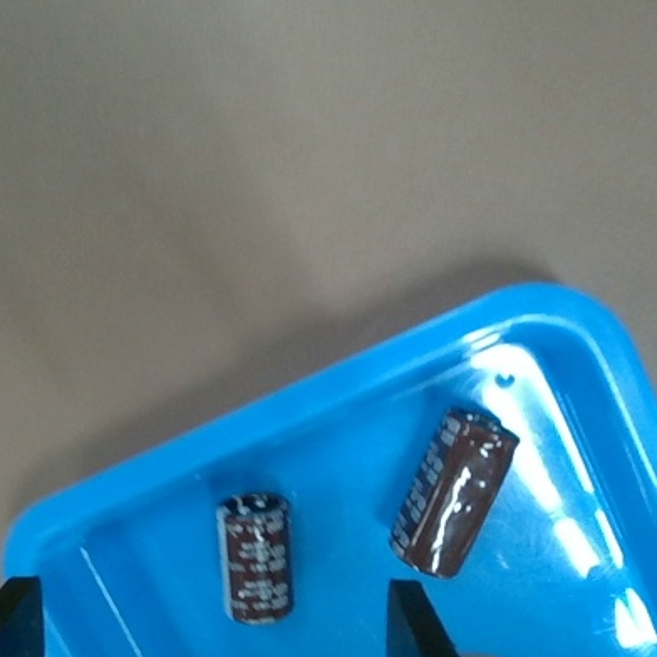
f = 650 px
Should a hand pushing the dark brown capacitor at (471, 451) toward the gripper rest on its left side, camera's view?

no

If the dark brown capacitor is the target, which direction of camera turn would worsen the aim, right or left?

left

